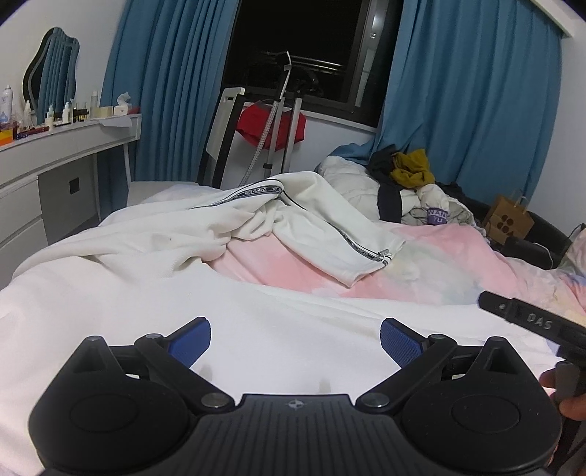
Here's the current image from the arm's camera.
1. Straight-line distance, the surface at [211, 364] to the surface at [116, 259] (centimetres)? Leave out the unit.
17.9
2. need distance the surface at [135, 59] to the surface at [79, 333]
Answer in centimetres. Leave out the unit.
203.5
3. how much behind the surface at [211, 364] is the surface at [234, 44]
Answer in centimetres. Leave out the unit.
119.4
4. Can you tell how far the surface at [440, 125] is from the camera (centimetres)? Leave out the unit.
136.0
